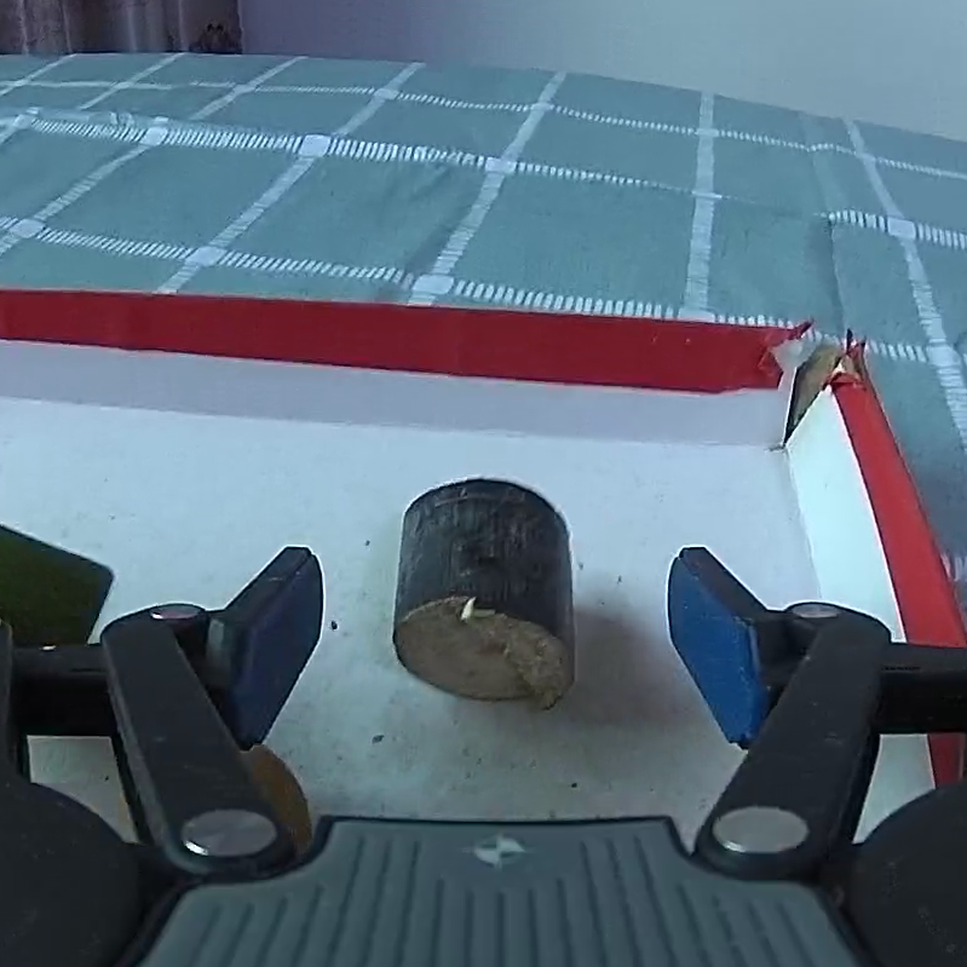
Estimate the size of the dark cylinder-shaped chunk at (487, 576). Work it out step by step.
True span ≈ 4.3 cm
Edge pixels: (480, 698), (494, 481)
Span in the image = sqrt((494 - 480)^2 + (698 - 481)^2) = 217 px
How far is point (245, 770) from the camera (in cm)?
6.5
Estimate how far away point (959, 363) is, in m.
0.286
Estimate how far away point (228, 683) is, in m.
0.089
